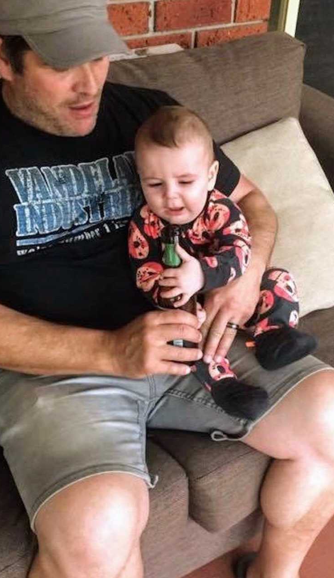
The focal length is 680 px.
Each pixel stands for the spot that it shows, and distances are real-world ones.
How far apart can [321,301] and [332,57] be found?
9.77 ft

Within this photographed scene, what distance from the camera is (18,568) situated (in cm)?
116

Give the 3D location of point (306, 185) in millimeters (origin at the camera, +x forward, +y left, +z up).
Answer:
(1842, -376, 280)

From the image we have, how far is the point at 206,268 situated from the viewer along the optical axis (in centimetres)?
132

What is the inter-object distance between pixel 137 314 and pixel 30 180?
0.35m

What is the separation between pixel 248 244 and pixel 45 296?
435 mm

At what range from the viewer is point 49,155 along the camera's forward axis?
1.40m

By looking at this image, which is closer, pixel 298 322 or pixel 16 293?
pixel 16 293

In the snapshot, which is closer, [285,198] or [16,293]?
[16,293]

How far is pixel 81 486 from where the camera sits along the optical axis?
112cm

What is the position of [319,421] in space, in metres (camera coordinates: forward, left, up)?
(1.30, -0.29, -0.25)

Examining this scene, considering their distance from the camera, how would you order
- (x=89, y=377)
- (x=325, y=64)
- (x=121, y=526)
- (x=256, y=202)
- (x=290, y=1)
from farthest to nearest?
(x=325, y=64) > (x=290, y=1) > (x=256, y=202) > (x=89, y=377) > (x=121, y=526)

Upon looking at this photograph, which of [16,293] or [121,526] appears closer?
[121,526]

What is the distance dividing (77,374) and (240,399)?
0.32m

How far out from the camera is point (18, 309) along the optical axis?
1399mm

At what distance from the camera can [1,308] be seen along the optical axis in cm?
130

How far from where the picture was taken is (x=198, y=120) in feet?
4.46

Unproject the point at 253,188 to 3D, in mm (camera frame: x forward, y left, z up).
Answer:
(1667, -212, 247)

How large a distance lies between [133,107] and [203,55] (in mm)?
462

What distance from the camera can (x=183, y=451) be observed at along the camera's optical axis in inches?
53.4

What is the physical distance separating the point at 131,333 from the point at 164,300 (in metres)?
0.13

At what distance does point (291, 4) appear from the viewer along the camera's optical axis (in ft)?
9.44

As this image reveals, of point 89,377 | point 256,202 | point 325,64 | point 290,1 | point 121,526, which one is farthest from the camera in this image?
point 325,64
